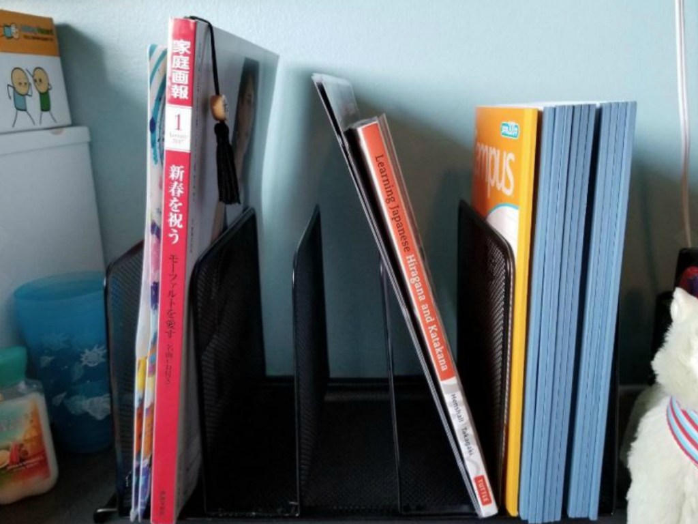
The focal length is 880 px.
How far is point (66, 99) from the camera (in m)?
0.70
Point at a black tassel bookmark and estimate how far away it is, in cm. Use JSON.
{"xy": [222, 135], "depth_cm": 53.6}
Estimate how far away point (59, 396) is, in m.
0.64
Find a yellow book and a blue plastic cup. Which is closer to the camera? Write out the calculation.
Yellow book: at (514, 224), depth ≈ 52.0 cm
Blue plastic cup: at (69, 354), depth ≈ 63.4 cm
Compare the depths: 52.0 < 63.4
Closer: yellow book
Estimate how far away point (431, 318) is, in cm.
52.9
